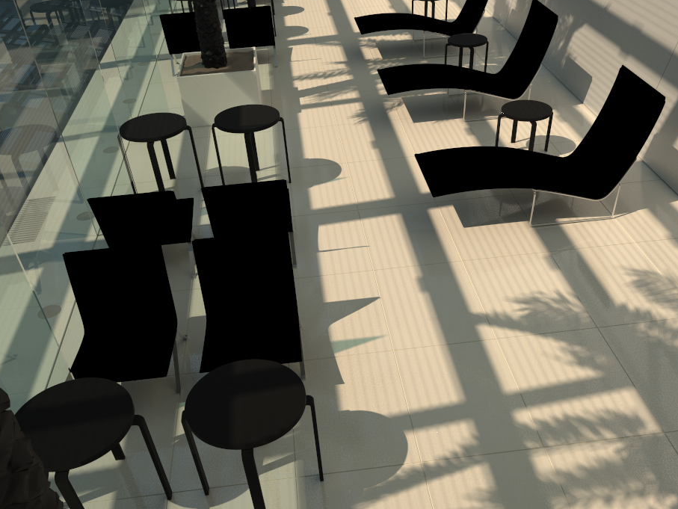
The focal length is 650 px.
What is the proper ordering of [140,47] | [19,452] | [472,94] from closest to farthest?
[19,452]
[140,47]
[472,94]

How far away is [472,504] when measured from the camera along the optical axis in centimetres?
378

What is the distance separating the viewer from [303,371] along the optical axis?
485 centimetres

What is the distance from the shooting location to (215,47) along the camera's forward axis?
29.4ft

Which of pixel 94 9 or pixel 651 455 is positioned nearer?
pixel 651 455

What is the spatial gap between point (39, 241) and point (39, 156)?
0.76 meters

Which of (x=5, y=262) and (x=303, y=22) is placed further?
(x=303, y=22)

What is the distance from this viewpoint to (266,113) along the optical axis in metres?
7.20

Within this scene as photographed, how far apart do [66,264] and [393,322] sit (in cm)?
252

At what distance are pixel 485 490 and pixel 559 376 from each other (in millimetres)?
1228

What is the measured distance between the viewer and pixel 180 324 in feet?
18.0

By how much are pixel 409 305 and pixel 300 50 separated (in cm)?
727

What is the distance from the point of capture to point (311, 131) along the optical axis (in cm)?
873

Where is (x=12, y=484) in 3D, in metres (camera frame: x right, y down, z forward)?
(-0.66, 0.46, 1.26)

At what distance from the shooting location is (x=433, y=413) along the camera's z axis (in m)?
4.44

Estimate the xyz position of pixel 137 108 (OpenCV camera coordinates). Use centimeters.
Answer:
(-264, -188, 909)

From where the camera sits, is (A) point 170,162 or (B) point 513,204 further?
(A) point 170,162

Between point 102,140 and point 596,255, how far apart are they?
466cm

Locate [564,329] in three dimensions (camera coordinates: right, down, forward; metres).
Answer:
(1.79, 0.59, 5.12)

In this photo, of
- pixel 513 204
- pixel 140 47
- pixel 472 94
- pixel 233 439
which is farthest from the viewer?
pixel 472 94

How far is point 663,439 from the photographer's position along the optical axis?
4116mm

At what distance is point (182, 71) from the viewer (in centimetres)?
901

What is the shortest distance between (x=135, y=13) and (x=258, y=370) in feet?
20.4
